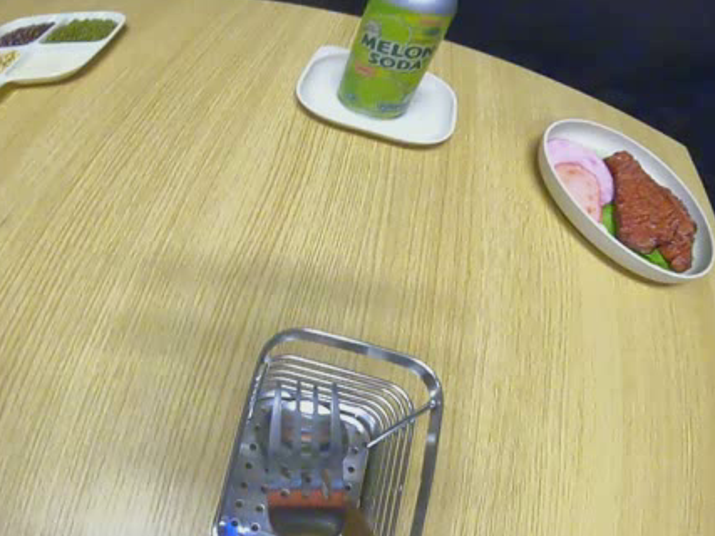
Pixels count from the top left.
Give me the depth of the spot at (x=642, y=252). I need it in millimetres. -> 429 millimeters
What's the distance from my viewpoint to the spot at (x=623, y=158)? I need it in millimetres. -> 485 millimeters
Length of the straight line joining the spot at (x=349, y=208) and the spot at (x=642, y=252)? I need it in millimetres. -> 249 millimeters
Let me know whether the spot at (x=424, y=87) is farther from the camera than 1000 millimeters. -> No
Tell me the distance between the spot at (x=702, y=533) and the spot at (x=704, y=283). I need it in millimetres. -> 267 millimeters
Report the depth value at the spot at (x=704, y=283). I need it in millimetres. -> 457 millimeters
